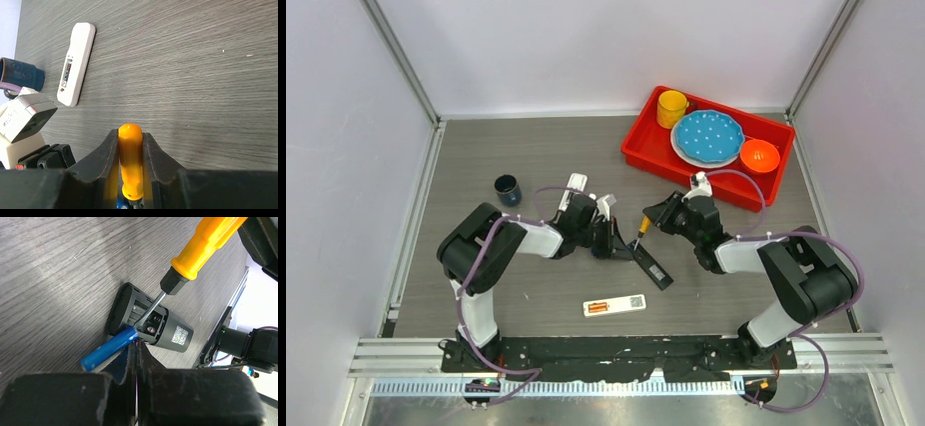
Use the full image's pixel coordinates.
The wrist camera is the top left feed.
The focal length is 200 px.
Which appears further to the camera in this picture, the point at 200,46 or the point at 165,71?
the point at 165,71

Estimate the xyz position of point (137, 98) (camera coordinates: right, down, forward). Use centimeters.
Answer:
(-0.1, -0.7, 23.5)

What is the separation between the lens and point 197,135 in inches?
7.07

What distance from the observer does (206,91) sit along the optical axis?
17.9 cm

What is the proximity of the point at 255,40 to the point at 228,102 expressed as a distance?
0.050 meters

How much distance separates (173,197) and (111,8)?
30.1cm

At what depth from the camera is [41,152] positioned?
206mm

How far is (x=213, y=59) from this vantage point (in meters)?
0.178

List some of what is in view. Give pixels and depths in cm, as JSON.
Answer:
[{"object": "screwdriver", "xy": [131, 161], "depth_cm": 13.4}]

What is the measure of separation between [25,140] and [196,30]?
0.655 feet

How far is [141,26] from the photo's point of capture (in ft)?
0.809

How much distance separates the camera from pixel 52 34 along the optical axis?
0.434 meters

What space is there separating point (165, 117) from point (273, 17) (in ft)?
0.386

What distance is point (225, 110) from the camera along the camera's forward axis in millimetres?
165

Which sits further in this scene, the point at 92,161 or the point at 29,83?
the point at 29,83

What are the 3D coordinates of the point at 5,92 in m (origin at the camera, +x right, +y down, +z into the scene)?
(-0.258, -0.024, 0.386)

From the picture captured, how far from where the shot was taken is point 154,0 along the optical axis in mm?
237

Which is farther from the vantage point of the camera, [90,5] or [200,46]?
[90,5]
